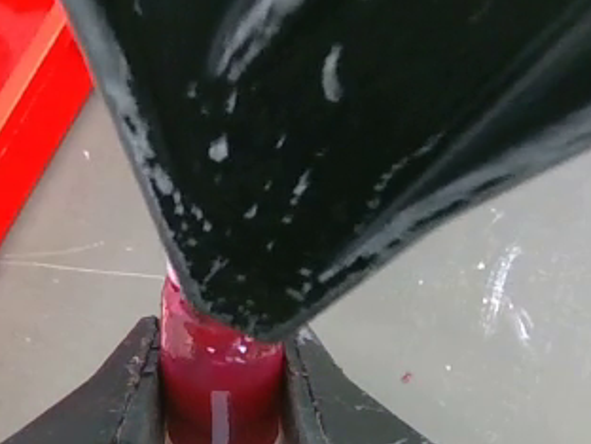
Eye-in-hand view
What distance separates the spot at pixel <580, 401> from the spot at pixel <491, 186>, in cm? Leave out the unit.

32.9

Camera-wise, the spot at pixel <52, 281> or the spot at pixel <491, 186>, which is closer?

spot at pixel <491, 186>

checking depth order, the spot at pixel <580, 401> or the spot at pixel <214, 226> nearer the camera?

spot at pixel <214, 226>

Let me know the depth of the spot at pixel <93, 61>. (in cm) Leave out the unit.

6.0

